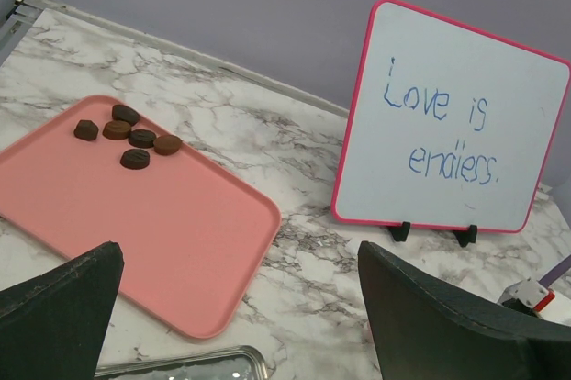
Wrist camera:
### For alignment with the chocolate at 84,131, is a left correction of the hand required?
yes

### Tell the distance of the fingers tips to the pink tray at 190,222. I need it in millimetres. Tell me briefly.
Estimated at 342 mm.

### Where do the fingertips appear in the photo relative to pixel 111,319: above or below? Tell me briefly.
In the photo, the fingertips are above pixel 111,319.

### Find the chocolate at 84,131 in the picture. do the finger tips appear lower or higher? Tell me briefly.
The finger tips are lower in the picture.

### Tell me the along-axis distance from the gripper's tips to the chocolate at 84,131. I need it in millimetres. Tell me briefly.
The chocolate at 84,131: 296 mm.

